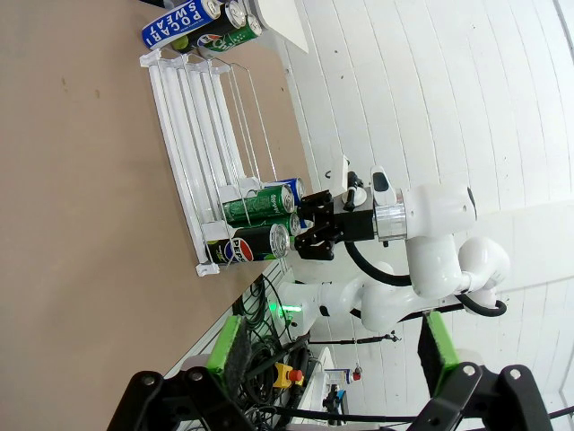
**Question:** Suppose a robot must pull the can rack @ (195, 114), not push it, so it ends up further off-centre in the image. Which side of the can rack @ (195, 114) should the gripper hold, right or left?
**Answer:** left

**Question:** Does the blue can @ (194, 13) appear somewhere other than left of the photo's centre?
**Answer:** no

